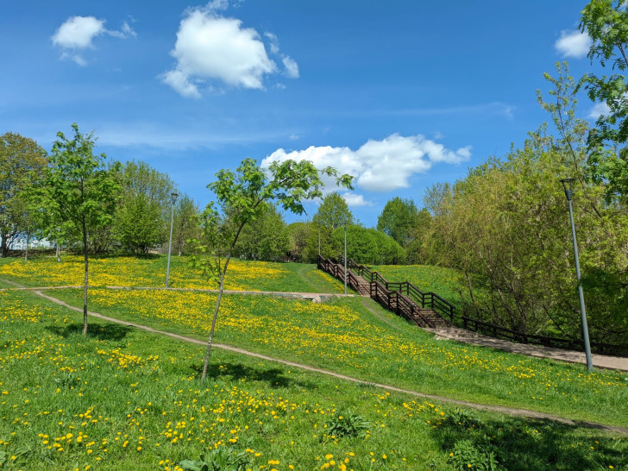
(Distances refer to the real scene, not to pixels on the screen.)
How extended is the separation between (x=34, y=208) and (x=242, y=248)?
157ft

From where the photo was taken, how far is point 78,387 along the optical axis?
23.1ft

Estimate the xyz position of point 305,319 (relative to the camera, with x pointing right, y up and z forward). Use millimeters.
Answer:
(-473, -4858, 20500)

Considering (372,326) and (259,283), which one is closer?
(372,326)

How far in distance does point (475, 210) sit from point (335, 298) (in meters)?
11.6

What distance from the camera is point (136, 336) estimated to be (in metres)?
12.4

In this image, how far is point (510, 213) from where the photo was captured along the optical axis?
18797 mm

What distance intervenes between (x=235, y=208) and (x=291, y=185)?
4.72ft

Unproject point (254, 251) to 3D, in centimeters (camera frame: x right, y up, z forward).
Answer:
(-963, -260, 5784)

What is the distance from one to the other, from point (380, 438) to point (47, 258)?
4644 cm

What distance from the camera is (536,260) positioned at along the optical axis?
17438 mm

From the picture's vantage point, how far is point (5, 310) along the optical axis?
14305 mm

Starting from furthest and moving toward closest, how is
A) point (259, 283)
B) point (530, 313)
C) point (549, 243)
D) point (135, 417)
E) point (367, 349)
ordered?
point (259, 283) → point (530, 313) → point (549, 243) → point (367, 349) → point (135, 417)

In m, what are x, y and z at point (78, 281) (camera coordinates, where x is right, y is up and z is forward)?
(-16.20, -3.18, 24.47)

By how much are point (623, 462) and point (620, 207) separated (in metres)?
15.6

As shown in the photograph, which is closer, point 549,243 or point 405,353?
point 405,353

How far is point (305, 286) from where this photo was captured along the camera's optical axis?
32.7 metres

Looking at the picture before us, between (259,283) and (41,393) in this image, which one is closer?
(41,393)

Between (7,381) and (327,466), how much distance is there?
671 cm

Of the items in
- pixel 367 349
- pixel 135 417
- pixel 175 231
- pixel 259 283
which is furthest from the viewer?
pixel 175 231

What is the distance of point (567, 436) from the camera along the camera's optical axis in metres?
6.68

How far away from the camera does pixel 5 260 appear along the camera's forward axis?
35906 millimetres

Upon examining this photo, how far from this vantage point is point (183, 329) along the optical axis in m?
15.6
